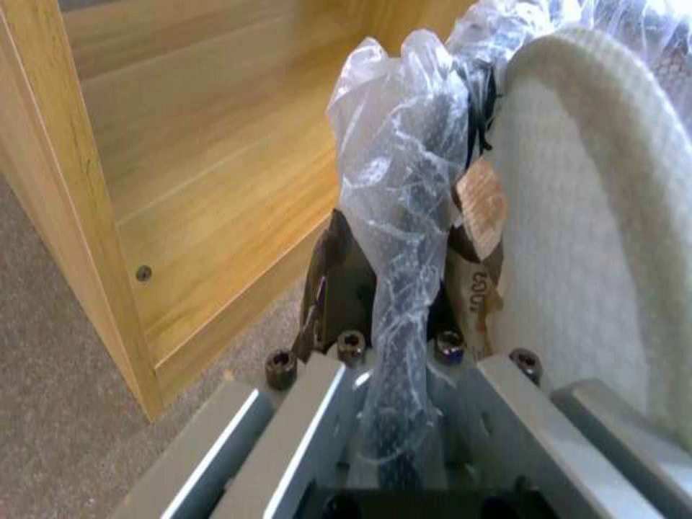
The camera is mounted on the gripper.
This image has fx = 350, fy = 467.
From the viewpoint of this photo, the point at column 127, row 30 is 0.48m away.
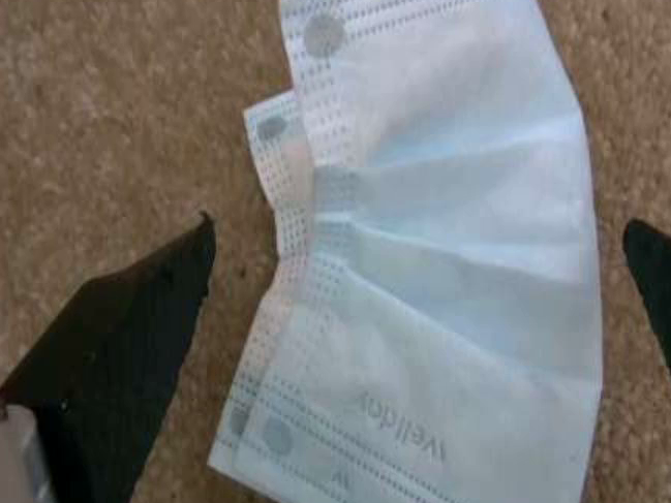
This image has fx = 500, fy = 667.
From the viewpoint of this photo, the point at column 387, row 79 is 0.11m away.
